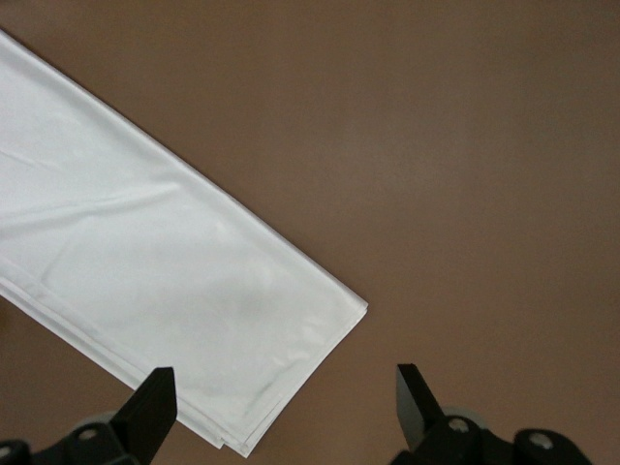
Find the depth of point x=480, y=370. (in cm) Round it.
Around 57 centimeters.
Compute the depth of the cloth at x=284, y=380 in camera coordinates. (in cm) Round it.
The camera is 57 centimeters from the cloth at x=284, y=380.
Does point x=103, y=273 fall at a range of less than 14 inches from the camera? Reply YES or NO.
NO.
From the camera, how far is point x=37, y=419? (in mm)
It's 570 millimeters away.
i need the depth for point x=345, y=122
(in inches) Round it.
About 21 inches from the camera.
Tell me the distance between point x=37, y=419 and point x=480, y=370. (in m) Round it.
They're about 0.68 meters apart.
